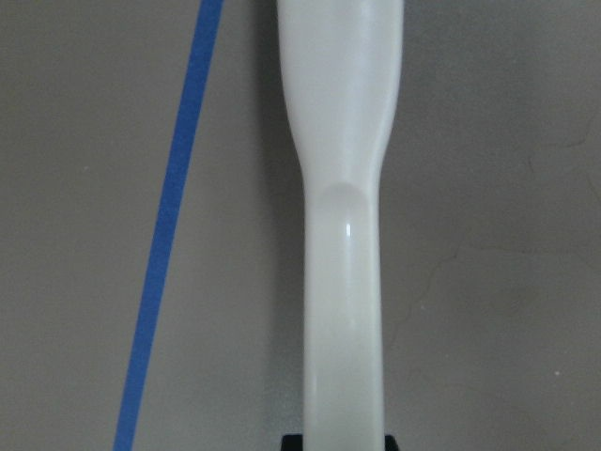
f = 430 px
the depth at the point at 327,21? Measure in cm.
14.8 cm
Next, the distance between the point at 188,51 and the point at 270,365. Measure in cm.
15.5 cm
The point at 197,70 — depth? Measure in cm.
19.8 cm
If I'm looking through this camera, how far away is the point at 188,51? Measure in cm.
19.7 cm
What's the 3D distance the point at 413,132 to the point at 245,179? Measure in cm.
8.0 cm
